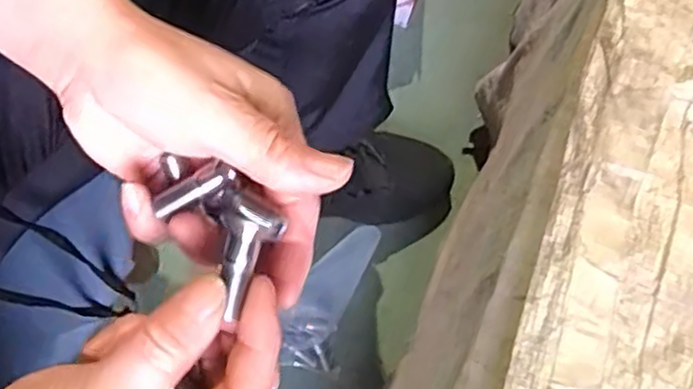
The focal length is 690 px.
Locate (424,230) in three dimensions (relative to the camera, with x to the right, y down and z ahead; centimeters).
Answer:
(7.9, 3.7, 72.9)

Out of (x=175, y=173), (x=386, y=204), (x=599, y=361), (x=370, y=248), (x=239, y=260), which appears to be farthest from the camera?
(x=386, y=204)

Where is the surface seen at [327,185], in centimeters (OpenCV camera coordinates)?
(-0.7, -0.3, 22.9)

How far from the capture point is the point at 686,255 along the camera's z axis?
0.40 metres

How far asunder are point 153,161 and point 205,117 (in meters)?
0.05

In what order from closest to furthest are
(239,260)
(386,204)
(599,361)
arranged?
(239,260), (599,361), (386,204)

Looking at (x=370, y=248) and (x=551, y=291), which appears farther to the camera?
(x=370, y=248)

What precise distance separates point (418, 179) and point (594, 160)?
0.27m

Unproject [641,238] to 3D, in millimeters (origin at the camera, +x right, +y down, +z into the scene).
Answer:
(160, 23, 398)

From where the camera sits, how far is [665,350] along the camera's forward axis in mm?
389

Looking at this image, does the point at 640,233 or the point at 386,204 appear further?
the point at 386,204

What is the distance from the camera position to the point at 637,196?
40.4 cm

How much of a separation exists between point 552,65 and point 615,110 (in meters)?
0.14

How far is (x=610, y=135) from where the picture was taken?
41.2cm

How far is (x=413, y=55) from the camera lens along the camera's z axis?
774 millimetres

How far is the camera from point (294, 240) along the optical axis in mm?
260

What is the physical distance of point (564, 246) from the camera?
39.5 centimetres

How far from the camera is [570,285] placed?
0.39m

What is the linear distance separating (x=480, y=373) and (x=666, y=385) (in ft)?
0.31

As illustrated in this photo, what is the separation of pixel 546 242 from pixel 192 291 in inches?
9.22

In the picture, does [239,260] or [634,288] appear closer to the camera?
[239,260]

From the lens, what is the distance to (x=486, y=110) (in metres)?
0.69

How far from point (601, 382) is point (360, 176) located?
0.32 metres
